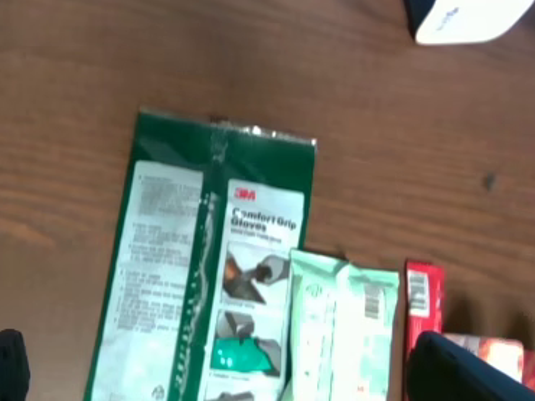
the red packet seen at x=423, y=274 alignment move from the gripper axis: 16 cm right / 14 cm down
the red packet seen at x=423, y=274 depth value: 36 cm
